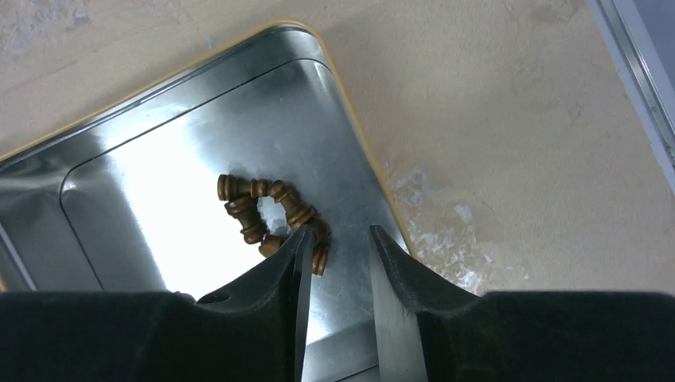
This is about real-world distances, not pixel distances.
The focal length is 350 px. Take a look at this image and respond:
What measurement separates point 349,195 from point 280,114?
6.1cm

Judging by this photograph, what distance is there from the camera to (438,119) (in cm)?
19.6

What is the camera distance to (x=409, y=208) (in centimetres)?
20.1

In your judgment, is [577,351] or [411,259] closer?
[577,351]

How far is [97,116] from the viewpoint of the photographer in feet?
0.503

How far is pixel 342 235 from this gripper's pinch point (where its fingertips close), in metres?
0.051

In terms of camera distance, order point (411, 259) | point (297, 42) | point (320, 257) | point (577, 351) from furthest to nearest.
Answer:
point (320, 257), point (297, 42), point (411, 259), point (577, 351)

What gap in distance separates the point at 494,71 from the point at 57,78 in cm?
25.8

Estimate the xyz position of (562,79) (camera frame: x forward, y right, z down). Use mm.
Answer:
(191, 122, -65)

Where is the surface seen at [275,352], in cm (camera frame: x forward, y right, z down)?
(6.7, -1.3, 3.0)

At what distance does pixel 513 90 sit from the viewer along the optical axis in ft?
0.633

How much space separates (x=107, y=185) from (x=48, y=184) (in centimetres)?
2.8

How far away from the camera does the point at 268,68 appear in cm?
19.5

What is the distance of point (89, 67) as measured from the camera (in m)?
0.205

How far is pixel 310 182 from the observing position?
200 millimetres

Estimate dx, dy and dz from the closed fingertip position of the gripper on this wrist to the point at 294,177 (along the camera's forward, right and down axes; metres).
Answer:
(0.051, -0.027, -0.026)

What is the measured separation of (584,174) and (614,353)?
0.657 feet

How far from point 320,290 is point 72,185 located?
16.1 centimetres

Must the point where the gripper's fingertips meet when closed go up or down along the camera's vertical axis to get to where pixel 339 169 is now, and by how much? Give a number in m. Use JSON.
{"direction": "up", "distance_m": 0.030}

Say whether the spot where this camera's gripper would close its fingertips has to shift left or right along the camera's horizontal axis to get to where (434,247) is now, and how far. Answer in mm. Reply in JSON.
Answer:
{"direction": "right", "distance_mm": 54}

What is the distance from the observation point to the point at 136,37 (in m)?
0.202

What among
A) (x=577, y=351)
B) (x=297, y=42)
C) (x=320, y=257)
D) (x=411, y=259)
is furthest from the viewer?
(x=320, y=257)

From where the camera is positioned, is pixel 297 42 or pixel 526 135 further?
pixel 526 135

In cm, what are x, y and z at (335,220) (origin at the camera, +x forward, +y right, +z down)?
(20.0, -0.5, 1.4)

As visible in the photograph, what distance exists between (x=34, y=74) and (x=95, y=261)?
4.69 inches

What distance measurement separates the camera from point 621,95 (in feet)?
0.623
